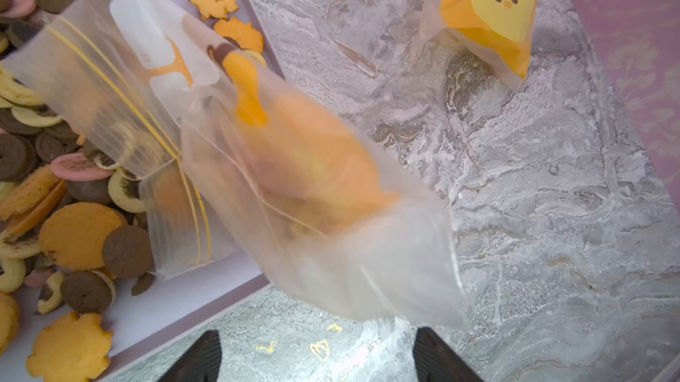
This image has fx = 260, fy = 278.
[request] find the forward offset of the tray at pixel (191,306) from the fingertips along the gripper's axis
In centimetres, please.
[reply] 7.2 centimetres.
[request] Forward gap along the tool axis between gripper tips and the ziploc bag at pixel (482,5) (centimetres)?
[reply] 21.7 centimetres.
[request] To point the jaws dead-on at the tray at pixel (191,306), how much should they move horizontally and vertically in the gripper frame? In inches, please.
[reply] Left: 3.7 inches, down: 2.6 inches.
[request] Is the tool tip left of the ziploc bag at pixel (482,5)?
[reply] Yes.
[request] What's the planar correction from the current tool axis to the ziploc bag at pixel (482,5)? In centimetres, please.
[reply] Right: 14.9 centimetres, up: 12.8 centimetres.
